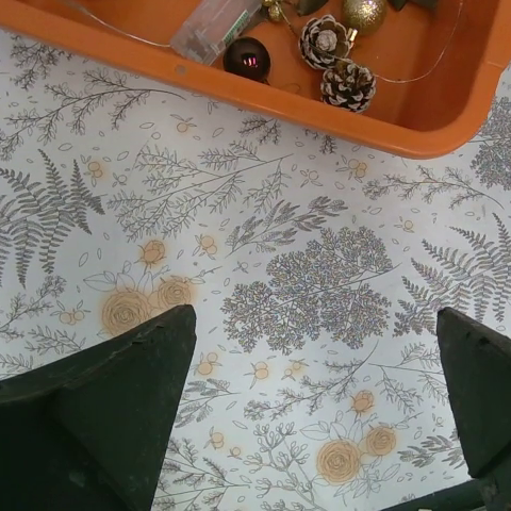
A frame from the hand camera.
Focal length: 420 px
Question: If the gold ball seen at (361, 20) were picked up and set down at the dark ball seen at (247, 58), which way would it have moved across the image: left or right?
Answer: Left

Question: Hey, can you tell whether the gripper is left or right of the tray seen at (425, 117) in this picture?
Answer: Left

Question: Which way along the image's horizontal axis does the tray seen at (425, 117) need to go to meet the frosted pine cone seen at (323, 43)? Reply with left or right.
Answer: Left

Question: I need the image direction: is the gold ball seen at (361, 20) up or down from the tray seen at (425, 117) in this shot?
Answer: Up

